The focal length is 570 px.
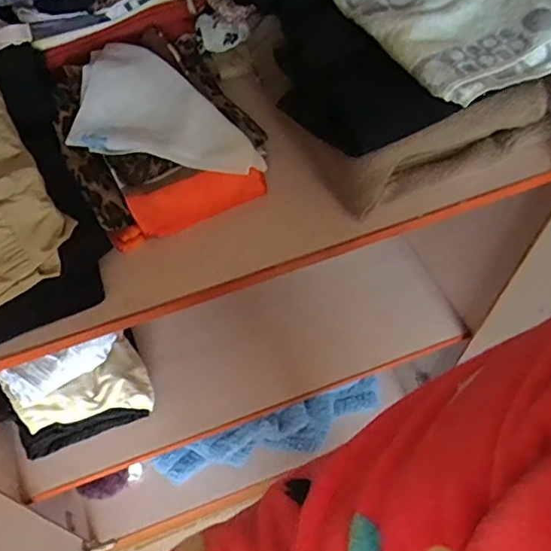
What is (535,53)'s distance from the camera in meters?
0.618

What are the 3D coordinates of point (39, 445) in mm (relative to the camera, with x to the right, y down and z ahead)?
(-392, 282, 925)

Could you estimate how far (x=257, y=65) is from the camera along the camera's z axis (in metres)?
0.778

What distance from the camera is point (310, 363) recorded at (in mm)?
1087

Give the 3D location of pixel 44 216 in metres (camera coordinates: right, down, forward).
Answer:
(-0.225, -0.057, 0.532)

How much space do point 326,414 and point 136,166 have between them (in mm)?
994

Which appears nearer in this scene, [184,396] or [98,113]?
[98,113]

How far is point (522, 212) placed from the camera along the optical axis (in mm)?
903

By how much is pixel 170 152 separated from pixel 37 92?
188mm

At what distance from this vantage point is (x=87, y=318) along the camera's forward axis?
585mm

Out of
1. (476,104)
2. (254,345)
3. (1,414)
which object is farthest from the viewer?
(254,345)

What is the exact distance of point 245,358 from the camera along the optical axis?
1.082 m

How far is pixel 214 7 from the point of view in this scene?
0.781m

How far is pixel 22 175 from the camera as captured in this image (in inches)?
21.38

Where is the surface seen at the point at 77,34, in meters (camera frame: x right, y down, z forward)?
(-0.277, -0.338, 0.752)

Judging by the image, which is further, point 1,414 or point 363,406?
point 363,406

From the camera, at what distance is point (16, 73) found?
0.659 metres

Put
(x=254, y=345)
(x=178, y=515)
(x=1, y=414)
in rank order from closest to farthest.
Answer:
1. (x=1, y=414)
2. (x=254, y=345)
3. (x=178, y=515)

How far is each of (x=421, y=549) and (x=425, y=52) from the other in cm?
51.7

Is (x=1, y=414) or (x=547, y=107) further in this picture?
(x=1, y=414)

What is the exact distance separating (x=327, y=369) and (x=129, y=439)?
0.404 meters

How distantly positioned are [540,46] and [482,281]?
1.732 feet

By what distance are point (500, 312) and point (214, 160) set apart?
20.73 inches
